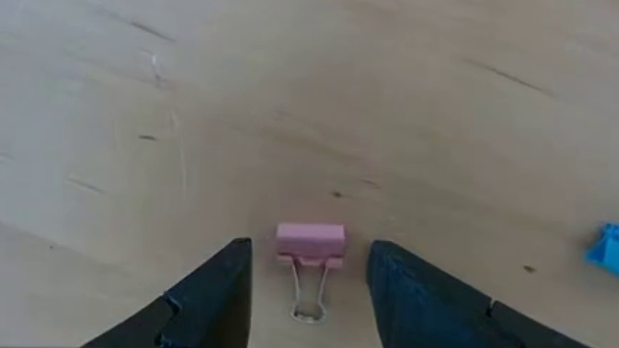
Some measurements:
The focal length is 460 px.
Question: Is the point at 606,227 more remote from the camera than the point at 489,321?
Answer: yes

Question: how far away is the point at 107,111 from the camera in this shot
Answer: 10.3 cm

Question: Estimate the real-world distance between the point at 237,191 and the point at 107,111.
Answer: 3.5 cm

